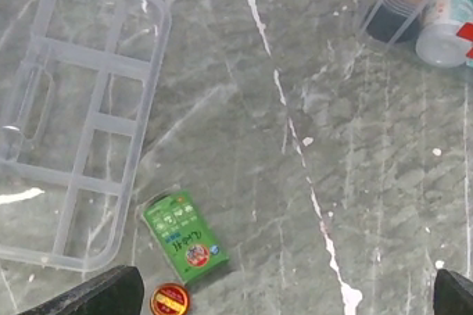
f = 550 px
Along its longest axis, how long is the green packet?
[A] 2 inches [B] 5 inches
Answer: A
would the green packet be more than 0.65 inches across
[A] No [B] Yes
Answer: B
